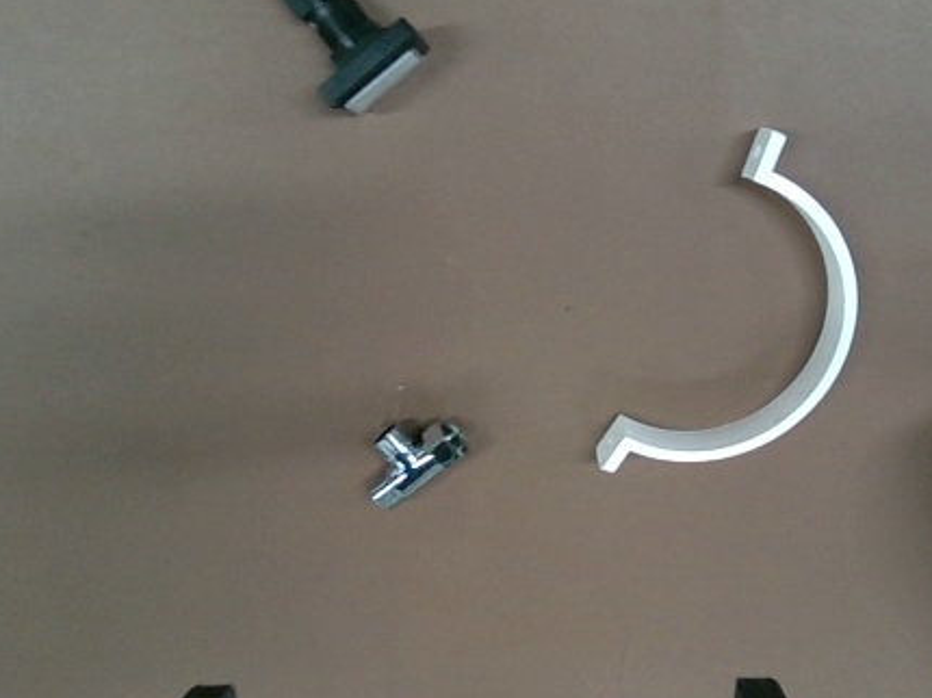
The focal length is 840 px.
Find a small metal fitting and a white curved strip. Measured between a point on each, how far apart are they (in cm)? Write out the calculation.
Small metal fitting: at (419, 458), depth ≈ 45.0 cm
White curved strip: at (733, 438), depth ≈ 45.4 cm
Difference across the image ≈ 16.9 cm
Depth difference = 45.4 - 45.0 = 0.4 cm
Distance = √(difference across the image² + depth difference²) = √(16.9² + 0.4²) = 16.9 cm
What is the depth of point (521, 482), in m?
0.473
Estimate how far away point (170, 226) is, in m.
0.416
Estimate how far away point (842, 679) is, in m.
0.532
